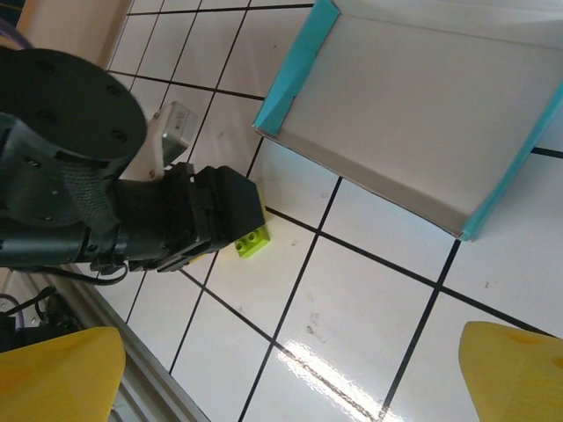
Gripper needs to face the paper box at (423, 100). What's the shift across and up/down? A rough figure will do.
Right 0.10 m, up 0.03 m
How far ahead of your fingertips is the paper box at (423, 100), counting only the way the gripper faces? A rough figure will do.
0.20 m
